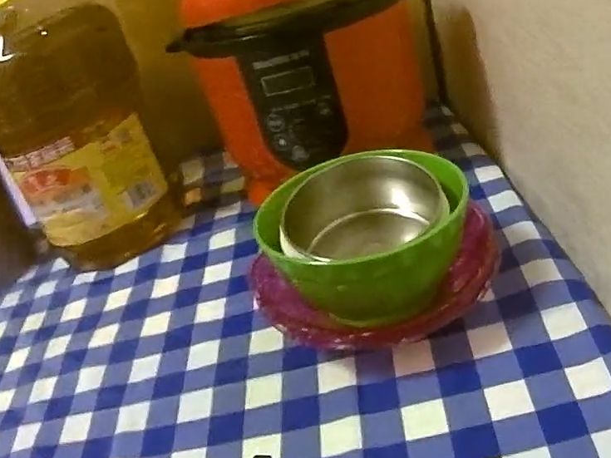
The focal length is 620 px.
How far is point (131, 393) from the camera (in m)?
0.47
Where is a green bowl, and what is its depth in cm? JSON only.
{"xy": [385, 288], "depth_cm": 39.0}
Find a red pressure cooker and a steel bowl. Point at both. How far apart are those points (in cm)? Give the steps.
Red pressure cooker: pixel (297, 33), depth: about 46.1 cm
Steel bowl: pixel (367, 205), depth: about 46.2 cm
Offset across the image: about 15.6 cm
Depth offset = 46.2 - 46.1 = 0.1 cm
Distance = sqrt(offset across the image^2 + depth offset^2) = sqrt(15.6^2 + 0.1^2) = 15.6 cm
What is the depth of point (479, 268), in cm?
41.1
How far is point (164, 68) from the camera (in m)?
0.67
